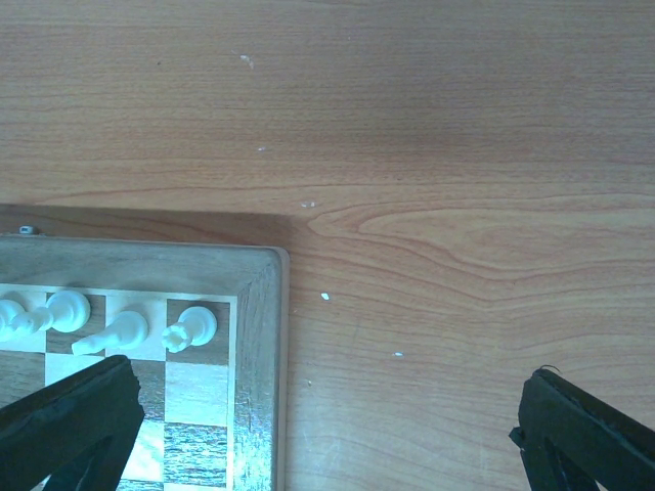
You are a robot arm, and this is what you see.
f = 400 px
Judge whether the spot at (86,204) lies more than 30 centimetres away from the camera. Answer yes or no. No.
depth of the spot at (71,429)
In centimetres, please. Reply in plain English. The camera is separated from the spot at (71,429) by 7.0 centimetres.
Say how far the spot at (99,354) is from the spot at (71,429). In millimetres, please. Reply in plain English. The segment joining the spot at (99,354) and the spot at (71,429) has a length of 140 millimetres.
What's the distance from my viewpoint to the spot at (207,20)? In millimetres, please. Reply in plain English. Seen from the camera, the spot at (207,20) lies at a depth of 206 millimetres.
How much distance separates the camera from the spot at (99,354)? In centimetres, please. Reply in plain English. The spot at (99,354) has a depth from the camera of 19.2 centimetres.
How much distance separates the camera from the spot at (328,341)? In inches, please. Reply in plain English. In camera coordinates, the spot at (328,341) has a depth of 8.2 inches.
